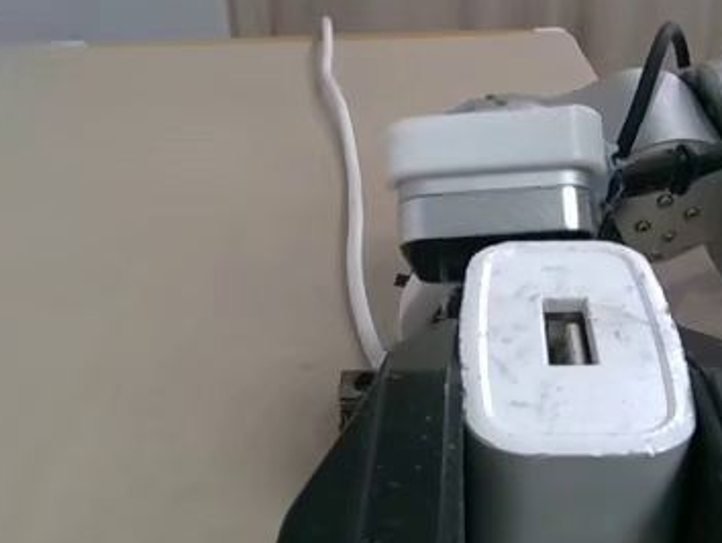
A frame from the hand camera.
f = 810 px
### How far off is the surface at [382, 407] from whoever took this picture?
About 7.6 cm.

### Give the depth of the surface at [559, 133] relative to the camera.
About 16.0 cm.

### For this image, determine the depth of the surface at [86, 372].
About 32.3 cm.

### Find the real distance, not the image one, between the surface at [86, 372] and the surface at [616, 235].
About 20.5 cm.

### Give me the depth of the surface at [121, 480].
About 27.1 cm.

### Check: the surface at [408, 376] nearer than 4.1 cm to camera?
No.

